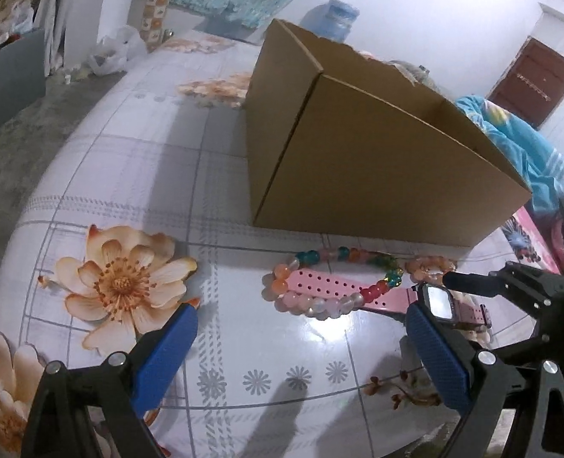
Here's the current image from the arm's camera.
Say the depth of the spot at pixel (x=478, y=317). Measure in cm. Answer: That's 19.1 cm.
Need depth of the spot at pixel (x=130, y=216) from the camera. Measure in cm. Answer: 15.1 cm.
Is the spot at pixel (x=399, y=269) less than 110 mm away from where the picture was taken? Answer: nope
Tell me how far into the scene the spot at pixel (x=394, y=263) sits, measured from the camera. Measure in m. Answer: Its depth is about 0.199 m.
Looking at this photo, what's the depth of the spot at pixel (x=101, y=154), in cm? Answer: Maybe 17.0 cm.
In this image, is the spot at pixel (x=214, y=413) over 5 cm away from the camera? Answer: yep
